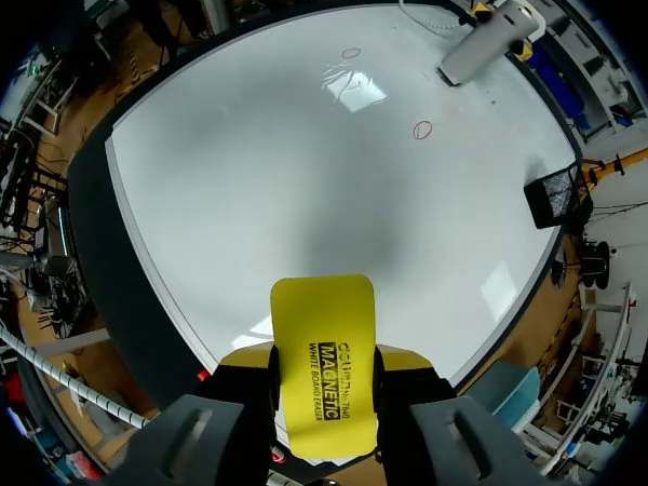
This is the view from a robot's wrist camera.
From where this photo was taken, how far away is the eraser at <323, 356> (cm)? A rough figure will do.
9 cm
From where this photo was taken, how far away is the spot at pixel <232, 65> (cm)? A rough figure will do.
23 cm
From where this photo was taken, how far away is the spot at pixel <171, 338> (cm)? A rough figure will do.
19 cm
From where this photo was taken, how far away is the spot at pixel <314, 238> (cm)? A rough figure will do.
21 cm
From where this photo was taken, how far away is the spot at pixel <413, 288> (cm)? A rough figure will do.
21 cm
From where this photo was taken, how far away is the spot at pixel <380, 279> (cm)? A rough figure will do.
21 cm
What's the depth to the spot at pixel <259, 203> (cm)? A rough figure will do.
21 cm
Distance of the spot at pixel <419, 149> from the lens (cm)? A rough figure will do.
23 cm
